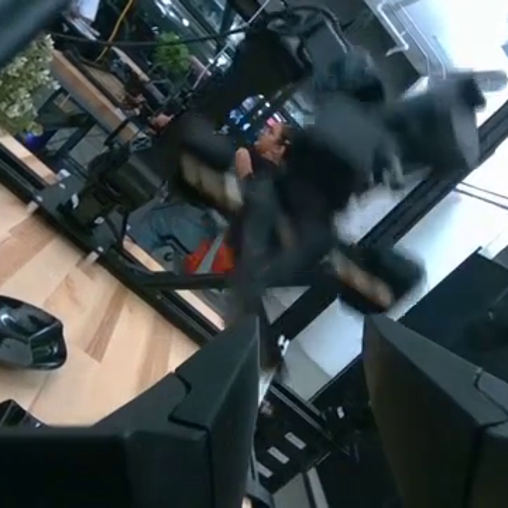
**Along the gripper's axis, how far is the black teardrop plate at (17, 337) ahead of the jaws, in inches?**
10.0 in

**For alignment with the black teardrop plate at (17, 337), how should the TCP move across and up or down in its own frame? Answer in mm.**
235 mm left, 147 mm down

